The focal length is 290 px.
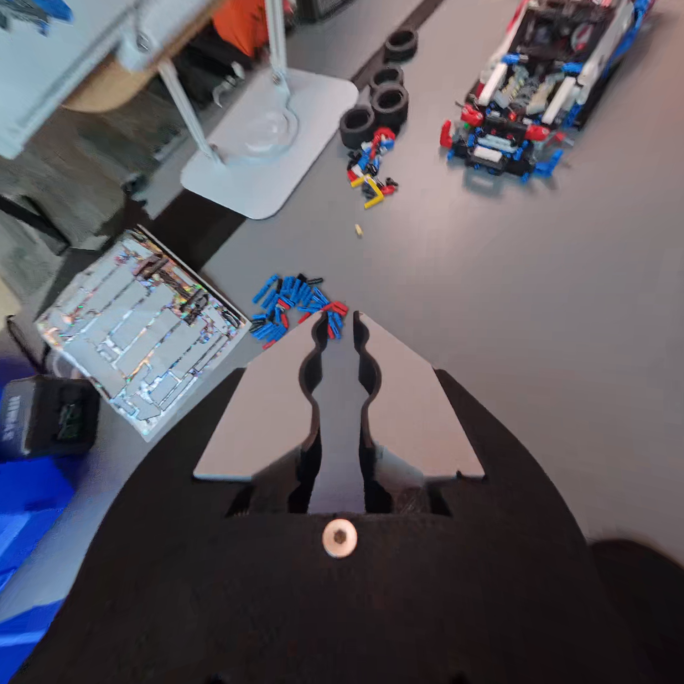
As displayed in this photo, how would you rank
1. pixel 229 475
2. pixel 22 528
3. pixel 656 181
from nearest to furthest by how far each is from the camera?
pixel 229 475 < pixel 22 528 < pixel 656 181

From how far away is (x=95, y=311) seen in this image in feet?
1.048

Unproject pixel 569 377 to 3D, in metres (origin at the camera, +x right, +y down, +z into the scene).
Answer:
(0.190, 0.030, 0.239)

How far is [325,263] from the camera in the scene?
1.028 feet

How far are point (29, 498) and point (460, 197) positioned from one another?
1.627 feet

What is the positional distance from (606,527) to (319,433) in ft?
0.732

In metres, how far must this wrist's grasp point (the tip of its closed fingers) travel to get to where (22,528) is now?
0.331

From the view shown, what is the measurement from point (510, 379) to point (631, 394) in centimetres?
8.7

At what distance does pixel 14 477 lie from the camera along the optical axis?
25.9 centimetres

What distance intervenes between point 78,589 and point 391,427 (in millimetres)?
65

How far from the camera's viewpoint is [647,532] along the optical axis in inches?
8.06

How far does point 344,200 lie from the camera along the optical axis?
0.331m

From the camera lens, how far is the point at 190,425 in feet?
0.247

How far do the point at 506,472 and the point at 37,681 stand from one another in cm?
8.4

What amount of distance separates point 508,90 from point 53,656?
43.3cm

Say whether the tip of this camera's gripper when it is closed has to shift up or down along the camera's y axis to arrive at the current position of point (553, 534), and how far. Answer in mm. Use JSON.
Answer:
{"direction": "down", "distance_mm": 51}

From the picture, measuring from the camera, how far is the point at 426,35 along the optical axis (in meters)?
0.376

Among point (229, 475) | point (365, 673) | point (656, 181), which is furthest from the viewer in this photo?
point (656, 181)

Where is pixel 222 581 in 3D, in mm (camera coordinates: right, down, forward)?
(-19, 38, 45)

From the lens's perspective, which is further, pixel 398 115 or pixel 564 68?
pixel 398 115

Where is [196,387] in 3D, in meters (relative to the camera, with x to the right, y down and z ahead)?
(-0.153, 0.048, 0.301)

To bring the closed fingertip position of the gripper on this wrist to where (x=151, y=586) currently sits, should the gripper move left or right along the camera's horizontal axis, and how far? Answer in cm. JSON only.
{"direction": "left", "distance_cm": 2.9}

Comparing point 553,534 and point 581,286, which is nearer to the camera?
point 553,534

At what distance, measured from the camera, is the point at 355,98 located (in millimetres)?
366

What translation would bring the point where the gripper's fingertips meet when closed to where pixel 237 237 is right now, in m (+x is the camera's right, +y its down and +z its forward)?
(-0.126, -0.111, 0.193)

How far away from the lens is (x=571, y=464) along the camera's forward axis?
223 mm

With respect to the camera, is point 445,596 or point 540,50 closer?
point 445,596
